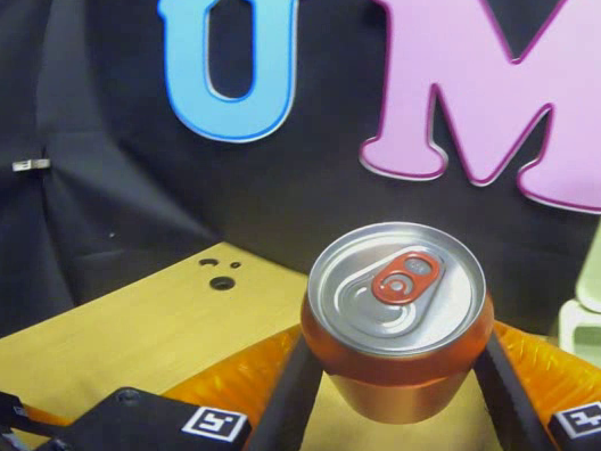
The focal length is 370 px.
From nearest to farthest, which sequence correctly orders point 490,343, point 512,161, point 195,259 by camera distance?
point 490,343
point 512,161
point 195,259

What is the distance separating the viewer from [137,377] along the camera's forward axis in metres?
0.50

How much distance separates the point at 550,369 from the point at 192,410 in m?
0.10

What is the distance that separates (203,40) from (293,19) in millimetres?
157

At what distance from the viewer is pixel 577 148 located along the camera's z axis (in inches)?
12.24

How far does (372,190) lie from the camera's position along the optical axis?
507 millimetres

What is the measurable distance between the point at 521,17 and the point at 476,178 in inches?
8.87

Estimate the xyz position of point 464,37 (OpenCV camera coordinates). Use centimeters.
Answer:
(16.9, -23.0, 31.7)

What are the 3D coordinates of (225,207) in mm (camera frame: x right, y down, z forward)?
(-153, -37, 738)

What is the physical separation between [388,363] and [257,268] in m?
0.76

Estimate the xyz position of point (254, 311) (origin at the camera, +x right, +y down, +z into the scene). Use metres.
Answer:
(-0.094, 0.188, 0.691)

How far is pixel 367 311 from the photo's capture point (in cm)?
10.0

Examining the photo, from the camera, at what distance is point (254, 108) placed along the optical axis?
0.52 meters

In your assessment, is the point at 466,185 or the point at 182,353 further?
the point at 182,353

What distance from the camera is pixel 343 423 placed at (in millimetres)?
438

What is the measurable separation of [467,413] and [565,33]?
0.57 m

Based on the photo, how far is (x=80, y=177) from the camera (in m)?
0.72

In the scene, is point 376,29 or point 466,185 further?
point 466,185

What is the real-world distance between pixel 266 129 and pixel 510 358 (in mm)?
495

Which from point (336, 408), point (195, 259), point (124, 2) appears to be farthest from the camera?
point (195, 259)

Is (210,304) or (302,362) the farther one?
(210,304)

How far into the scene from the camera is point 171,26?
49.6cm

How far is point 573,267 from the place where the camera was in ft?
1.30
